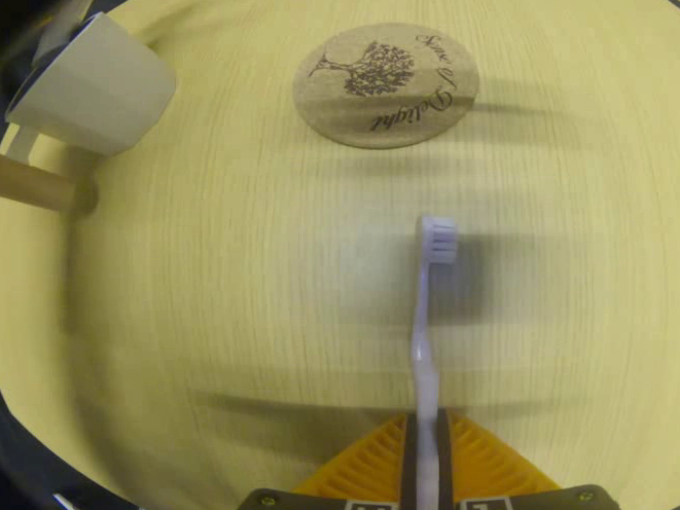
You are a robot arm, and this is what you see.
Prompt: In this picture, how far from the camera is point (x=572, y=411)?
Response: approx. 121mm

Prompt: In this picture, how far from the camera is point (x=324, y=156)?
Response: approx. 157mm

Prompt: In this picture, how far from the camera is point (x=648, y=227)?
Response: approx. 115mm

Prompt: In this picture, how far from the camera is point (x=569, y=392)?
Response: approx. 122mm

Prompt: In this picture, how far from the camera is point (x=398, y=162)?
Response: approx. 148mm

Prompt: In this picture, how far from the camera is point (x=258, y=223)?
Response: approx. 162mm

